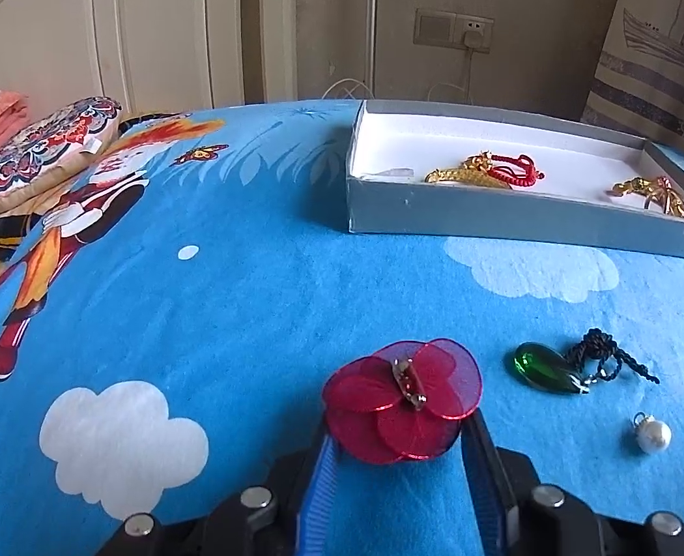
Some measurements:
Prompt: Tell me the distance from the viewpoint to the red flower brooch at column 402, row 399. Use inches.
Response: 4.0 in

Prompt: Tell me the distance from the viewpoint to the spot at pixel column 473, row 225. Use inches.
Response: 8.2 in

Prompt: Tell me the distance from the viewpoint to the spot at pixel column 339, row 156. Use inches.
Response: 12.0 in

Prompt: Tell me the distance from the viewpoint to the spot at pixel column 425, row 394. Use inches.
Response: 4.0 in

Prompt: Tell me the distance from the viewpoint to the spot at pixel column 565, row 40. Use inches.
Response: 28.1 in

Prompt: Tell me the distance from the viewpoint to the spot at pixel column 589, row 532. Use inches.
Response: 2.0 in

